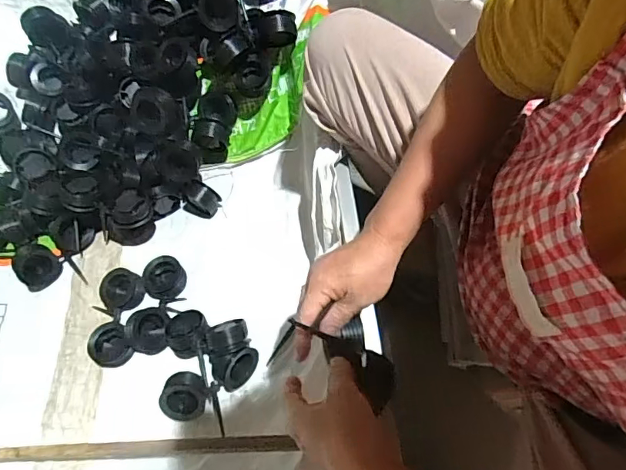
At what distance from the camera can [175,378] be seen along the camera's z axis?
607 millimetres

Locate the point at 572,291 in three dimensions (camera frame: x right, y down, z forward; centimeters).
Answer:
(14.2, 3.1, 25.0)

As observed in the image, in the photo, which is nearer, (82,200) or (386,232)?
(386,232)

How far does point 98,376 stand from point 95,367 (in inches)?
0.54

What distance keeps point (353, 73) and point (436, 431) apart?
0.46 meters

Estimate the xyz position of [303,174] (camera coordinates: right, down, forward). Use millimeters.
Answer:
(-14, -91, 688)

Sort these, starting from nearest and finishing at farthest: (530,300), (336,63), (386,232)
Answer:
(530,300)
(386,232)
(336,63)

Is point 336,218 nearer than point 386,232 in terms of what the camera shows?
No

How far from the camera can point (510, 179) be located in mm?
332

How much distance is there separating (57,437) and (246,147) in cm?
49.8

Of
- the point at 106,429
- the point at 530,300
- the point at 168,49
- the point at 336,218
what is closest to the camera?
the point at 530,300

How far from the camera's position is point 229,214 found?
0.75 meters

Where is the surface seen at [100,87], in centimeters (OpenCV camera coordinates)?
(-35.1, -24.4, 75.5)

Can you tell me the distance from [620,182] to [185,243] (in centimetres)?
61.4

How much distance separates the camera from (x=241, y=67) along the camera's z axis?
704 millimetres

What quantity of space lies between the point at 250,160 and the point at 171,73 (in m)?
0.18

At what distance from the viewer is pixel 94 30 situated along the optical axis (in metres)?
0.76

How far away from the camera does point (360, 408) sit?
33.7 cm

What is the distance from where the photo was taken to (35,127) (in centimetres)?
75.1

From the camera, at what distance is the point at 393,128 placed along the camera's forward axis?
50.7 centimetres

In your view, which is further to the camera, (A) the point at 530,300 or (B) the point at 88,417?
(B) the point at 88,417

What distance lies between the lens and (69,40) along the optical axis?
76.8 centimetres

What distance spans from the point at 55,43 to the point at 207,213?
388mm
